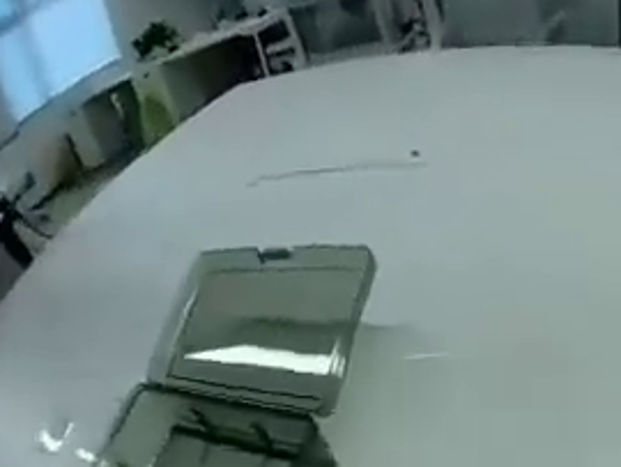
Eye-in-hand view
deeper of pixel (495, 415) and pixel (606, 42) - pixel (606, 42)
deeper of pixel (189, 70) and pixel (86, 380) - pixel (189, 70)
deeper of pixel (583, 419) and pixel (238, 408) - pixel (238, 408)
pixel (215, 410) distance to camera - 12 inches
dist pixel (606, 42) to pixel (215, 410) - 49 inches
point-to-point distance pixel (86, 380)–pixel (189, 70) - 153 inches
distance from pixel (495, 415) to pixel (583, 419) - 2 inches
